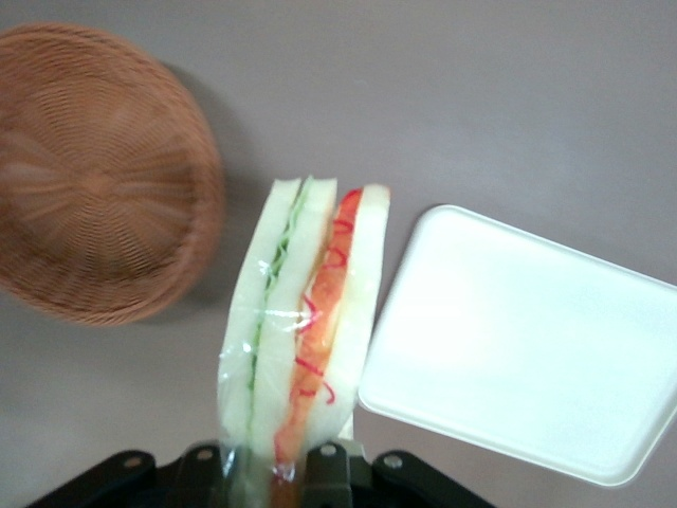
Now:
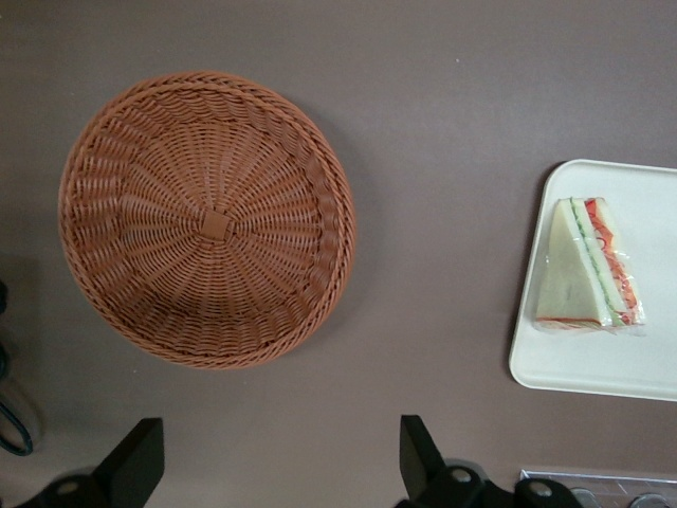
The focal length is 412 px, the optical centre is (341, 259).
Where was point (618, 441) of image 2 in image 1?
hidden
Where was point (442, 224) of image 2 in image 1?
hidden
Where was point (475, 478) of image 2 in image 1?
on the gripper
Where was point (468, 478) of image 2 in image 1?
on the gripper
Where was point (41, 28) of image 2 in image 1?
out of view
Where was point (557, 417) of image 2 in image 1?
[394, 441]
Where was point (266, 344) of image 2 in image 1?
[118, 307]
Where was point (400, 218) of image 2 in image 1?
hidden
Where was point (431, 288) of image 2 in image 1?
hidden
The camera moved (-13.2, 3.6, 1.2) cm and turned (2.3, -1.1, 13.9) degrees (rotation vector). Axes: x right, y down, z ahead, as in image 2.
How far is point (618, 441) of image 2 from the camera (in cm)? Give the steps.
In image 1: hidden, so can't triangulate
Depth ≈ 50.8 cm
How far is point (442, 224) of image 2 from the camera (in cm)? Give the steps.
In image 1: hidden, so can't triangulate
Depth ≈ 45.3 cm
